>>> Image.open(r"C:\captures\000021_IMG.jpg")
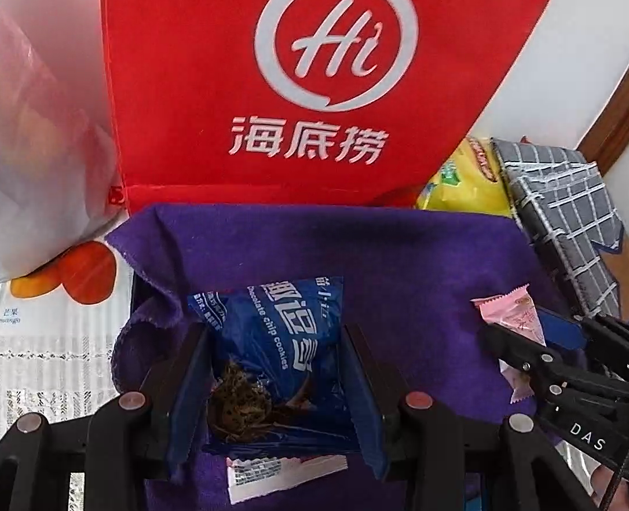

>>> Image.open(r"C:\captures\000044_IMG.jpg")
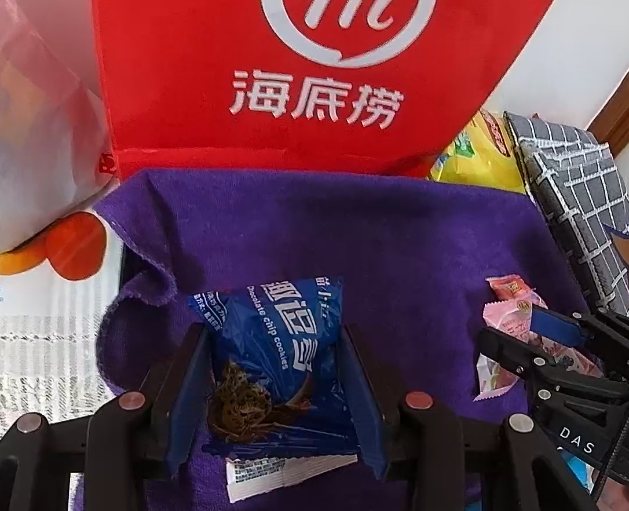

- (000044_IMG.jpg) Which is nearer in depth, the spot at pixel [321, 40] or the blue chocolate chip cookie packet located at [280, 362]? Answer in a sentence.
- Comparing how far the spot at pixel [321, 40] and the blue chocolate chip cookie packet located at [280, 362] are from the camera, the nearer is the blue chocolate chip cookie packet located at [280, 362].
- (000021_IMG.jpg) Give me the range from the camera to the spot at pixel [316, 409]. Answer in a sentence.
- The z-distance from the camera to the spot at pixel [316, 409] is 10.0 cm.
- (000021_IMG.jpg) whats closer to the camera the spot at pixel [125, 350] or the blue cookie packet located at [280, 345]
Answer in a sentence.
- Of the spot at pixel [125, 350] and the blue cookie packet located at [280, 345], nearest the camera position is the blue cookie packet located at [280, 345].
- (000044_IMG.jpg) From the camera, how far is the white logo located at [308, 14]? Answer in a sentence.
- The distance from the camera to the white logo located at [308, 14] comes out to 13.1 cm.
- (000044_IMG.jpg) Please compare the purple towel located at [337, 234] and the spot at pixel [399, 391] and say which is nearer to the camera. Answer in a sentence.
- Between the purple towel located at [337, 234] and the spot at pixel [399, 391], the one that comes first in depth is the spot at pixel [399, 391].
